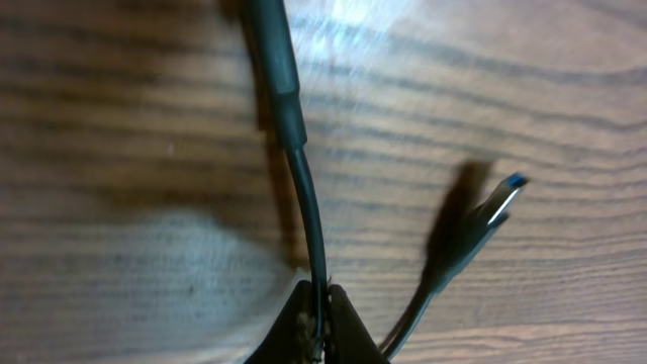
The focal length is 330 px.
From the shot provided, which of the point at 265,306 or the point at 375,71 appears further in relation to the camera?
the point at 265,306

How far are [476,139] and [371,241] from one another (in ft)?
0.141

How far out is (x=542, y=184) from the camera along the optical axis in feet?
0.360

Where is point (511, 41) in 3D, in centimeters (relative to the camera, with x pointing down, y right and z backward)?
(-3.5, 4.6, -8.0)

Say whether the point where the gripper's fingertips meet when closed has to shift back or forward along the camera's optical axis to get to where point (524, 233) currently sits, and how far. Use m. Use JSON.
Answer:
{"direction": "forward", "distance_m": 0.025}

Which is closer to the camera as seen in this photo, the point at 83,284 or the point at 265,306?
the point at 83,284

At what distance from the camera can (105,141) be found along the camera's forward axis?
0.224 feet

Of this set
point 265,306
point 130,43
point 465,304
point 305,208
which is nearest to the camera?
point 130,43

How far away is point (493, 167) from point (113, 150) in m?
0.102

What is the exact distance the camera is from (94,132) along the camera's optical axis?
0.220ft

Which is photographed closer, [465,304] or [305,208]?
[305,208]

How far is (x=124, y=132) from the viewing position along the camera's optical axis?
0.225 feet

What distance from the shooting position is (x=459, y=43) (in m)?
0.077

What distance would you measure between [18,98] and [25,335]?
0.067 meters

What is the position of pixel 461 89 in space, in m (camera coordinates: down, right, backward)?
(-0.024, 0.035, -0.084)

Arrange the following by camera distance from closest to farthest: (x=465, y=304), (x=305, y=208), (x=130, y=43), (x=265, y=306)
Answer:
(x=130, y=43), (x=305, y=208), (x=265, y=306), (x=465, y=304)

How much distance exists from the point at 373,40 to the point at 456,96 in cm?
2.8

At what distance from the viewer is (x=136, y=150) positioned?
2.79 inches

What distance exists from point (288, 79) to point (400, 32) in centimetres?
2.8

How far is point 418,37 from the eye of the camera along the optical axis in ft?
0.243

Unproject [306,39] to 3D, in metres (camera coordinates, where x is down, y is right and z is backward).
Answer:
(-0.030, -0.004, -0.069)

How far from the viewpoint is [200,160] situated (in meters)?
0.076

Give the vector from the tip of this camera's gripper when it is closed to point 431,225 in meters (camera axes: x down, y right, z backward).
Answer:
(-0.020, 0.035, -0.011)

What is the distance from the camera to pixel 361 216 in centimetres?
9.7

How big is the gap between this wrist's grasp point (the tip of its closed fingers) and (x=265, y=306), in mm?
22

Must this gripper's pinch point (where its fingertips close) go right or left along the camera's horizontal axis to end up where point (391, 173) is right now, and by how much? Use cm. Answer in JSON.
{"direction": "right", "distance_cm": 2.0}

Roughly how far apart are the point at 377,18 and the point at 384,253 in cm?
6.9
